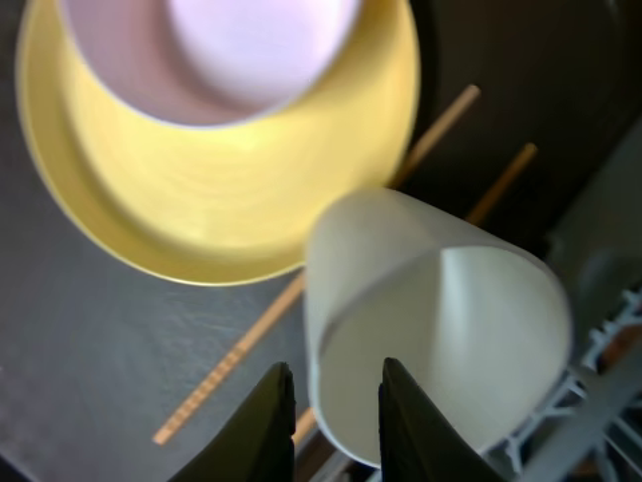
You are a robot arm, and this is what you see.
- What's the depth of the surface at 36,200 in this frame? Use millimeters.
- 235 millimeters
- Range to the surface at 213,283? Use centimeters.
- 20.7 centimeters
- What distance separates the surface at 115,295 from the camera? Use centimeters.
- 23.4 centimeters
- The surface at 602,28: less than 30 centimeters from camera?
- yes
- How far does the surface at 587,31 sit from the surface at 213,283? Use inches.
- 8.1 inches
